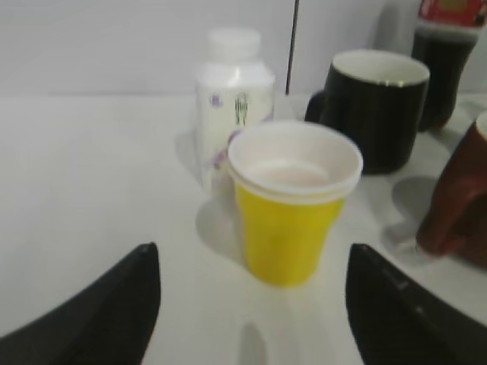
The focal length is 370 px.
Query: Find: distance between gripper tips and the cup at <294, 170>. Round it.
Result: It's 0.12 meters.
